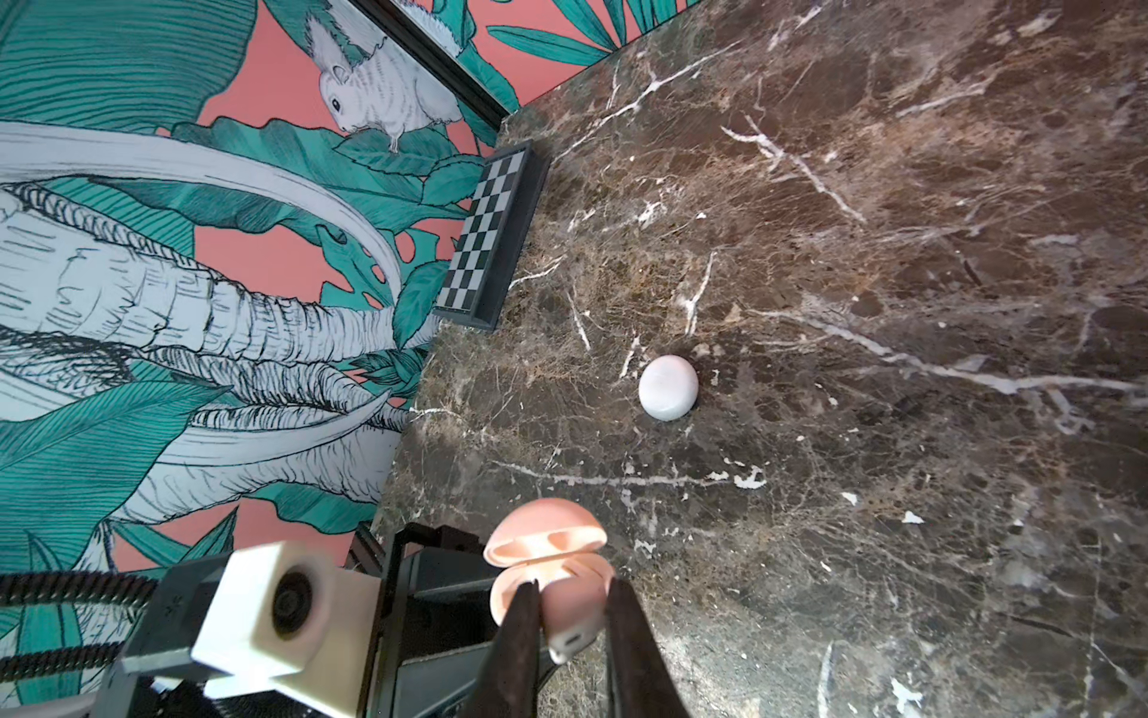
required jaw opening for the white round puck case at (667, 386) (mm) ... 50
